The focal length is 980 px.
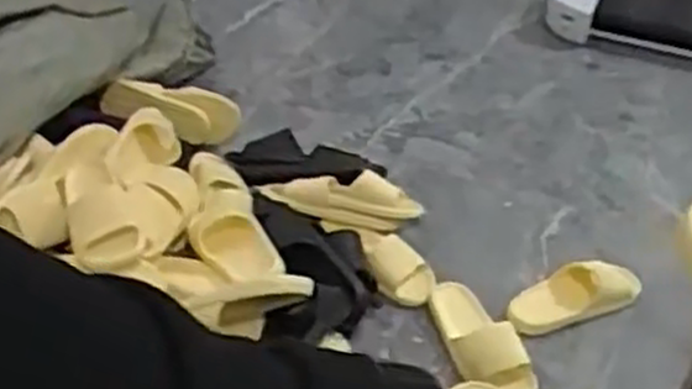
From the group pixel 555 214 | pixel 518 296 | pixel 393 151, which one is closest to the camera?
pixel 518 296

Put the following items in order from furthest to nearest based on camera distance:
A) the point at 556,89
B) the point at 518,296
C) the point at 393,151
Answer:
the point at 556,89
the point at 393,151
the point at 518,296

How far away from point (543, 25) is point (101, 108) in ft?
4.549

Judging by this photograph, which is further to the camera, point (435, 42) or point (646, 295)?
point (435, 42)

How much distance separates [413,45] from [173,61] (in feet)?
2.062

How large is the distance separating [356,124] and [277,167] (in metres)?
0.447

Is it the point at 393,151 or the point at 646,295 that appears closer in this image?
the point at 646,295

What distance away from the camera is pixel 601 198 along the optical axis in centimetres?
206.6

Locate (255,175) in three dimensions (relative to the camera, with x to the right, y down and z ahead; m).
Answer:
(-0.185, -0.038, 1.990)

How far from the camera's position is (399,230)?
1.941 m

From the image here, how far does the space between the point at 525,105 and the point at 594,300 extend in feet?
2.658

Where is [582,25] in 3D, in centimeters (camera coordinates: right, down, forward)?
(66.1, -47.3, 274.1)

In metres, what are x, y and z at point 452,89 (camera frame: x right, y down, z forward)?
(0.281, -0.276, 2.575)

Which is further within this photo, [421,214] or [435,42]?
[435,42]

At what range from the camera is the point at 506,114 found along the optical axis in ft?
7.944

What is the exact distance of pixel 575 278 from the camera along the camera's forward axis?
1.837m

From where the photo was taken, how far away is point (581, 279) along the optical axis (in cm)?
183.0

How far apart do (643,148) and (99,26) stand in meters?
1.308

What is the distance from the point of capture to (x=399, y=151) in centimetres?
227.1

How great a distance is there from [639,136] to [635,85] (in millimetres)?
140

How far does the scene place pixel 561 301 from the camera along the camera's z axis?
184.2 cm

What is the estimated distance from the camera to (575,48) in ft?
9.275

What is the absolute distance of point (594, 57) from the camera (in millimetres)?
2758
